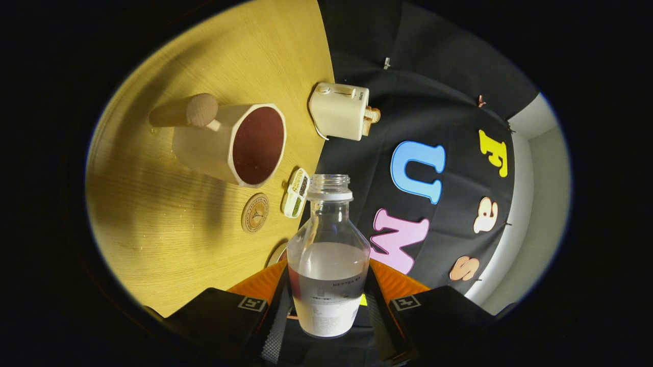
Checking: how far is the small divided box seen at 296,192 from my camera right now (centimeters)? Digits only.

44.7

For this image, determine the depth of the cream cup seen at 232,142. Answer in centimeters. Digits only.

8.1

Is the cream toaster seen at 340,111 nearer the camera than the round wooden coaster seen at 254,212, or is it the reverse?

round wooden coaster

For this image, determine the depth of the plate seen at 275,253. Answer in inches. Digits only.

15.4

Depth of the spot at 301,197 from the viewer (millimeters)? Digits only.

487

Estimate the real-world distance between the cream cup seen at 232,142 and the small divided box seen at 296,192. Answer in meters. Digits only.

0.370

